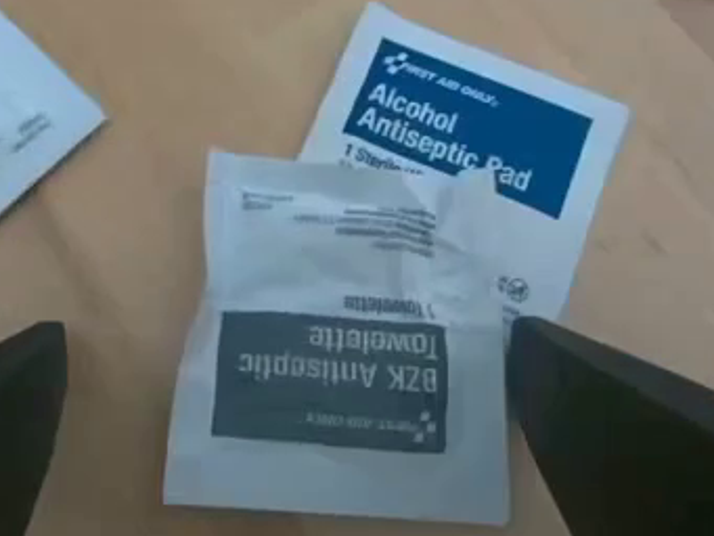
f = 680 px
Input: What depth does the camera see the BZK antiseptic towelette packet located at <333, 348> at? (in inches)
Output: 4.4 in
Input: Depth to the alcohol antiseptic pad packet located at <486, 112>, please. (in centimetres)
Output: 12.5 cm
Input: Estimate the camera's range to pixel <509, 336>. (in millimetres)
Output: 118 mm
